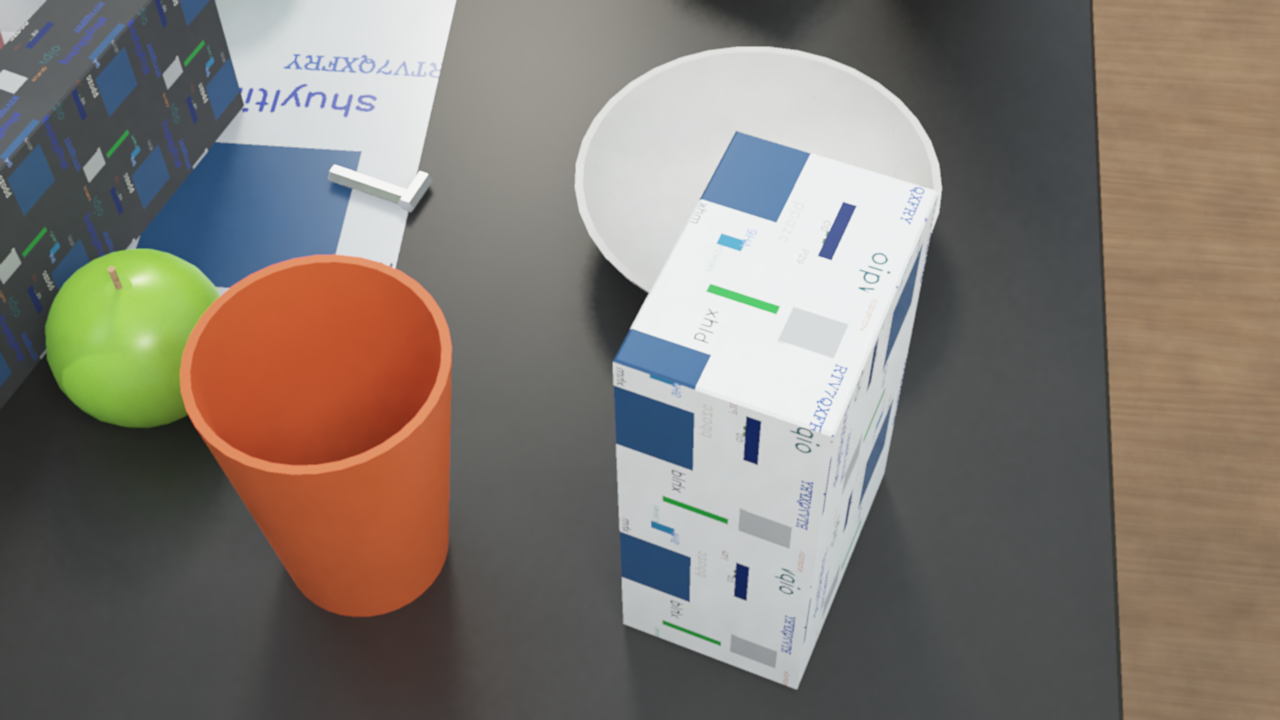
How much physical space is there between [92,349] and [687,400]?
9.42 inches

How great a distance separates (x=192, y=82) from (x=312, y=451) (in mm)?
179

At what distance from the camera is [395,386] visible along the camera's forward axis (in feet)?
1.90

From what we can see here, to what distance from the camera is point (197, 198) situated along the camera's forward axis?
2.306ft

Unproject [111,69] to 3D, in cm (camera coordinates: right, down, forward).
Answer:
(-19.4, -10.6, 63.5)

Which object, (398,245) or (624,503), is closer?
(624,503)

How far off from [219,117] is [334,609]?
0.23 metres

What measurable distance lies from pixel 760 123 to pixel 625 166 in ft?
0.20

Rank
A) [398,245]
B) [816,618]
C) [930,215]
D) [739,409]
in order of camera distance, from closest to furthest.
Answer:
[739,409]
[930,215]
[816,618]
[398,245]

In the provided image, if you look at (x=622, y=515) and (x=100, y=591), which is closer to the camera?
(x=622, y=515)

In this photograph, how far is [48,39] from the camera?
63.2 centimetres

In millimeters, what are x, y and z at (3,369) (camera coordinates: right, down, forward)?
(-233, 3, 636)

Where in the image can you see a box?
[764, 401]

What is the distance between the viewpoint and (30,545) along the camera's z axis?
2.002 feet

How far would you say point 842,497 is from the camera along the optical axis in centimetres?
51.7

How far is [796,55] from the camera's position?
0.70 meters

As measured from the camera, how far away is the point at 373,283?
54.3 cm

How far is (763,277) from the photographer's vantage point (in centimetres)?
48.0
